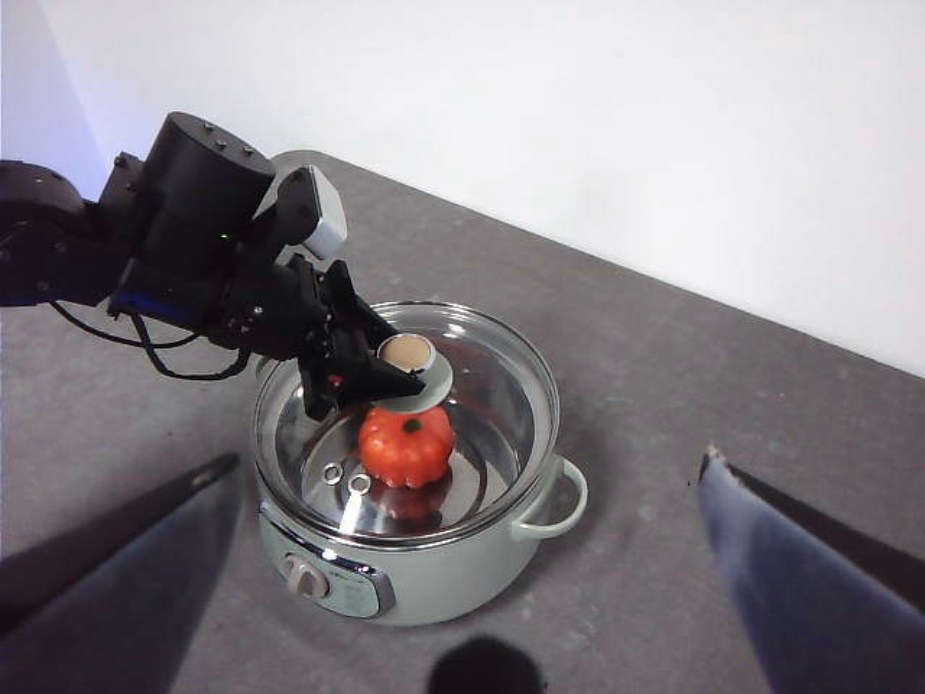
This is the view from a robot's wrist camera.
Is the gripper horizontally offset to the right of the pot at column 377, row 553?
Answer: yes
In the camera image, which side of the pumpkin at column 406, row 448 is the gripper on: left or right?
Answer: right
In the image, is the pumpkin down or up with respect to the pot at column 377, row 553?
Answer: up
